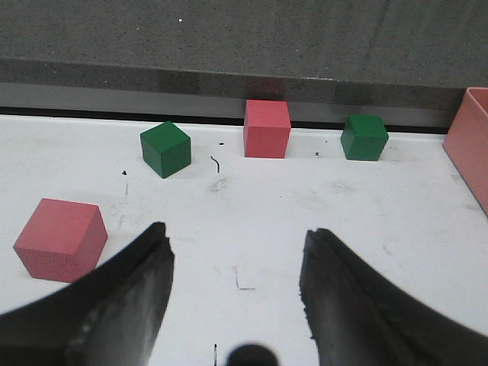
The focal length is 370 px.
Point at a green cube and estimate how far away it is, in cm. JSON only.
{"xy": [166, 146], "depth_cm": 47.6}
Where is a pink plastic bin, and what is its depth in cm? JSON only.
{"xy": [467, 139], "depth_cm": 53.8}
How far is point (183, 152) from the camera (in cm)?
49.9
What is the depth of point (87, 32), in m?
0.567
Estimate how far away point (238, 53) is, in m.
0.565
